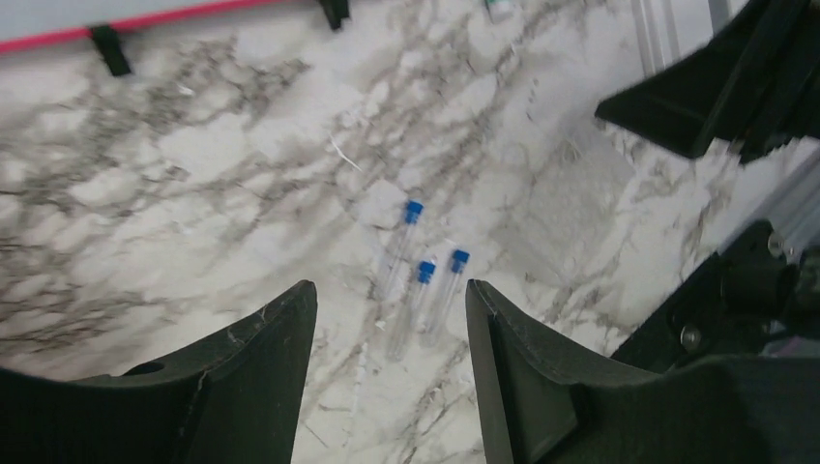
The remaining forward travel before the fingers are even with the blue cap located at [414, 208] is 6.2 inches.
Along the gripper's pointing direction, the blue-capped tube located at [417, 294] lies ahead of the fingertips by 4.2 inches.
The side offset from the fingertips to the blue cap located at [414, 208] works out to 0.3 inches right.
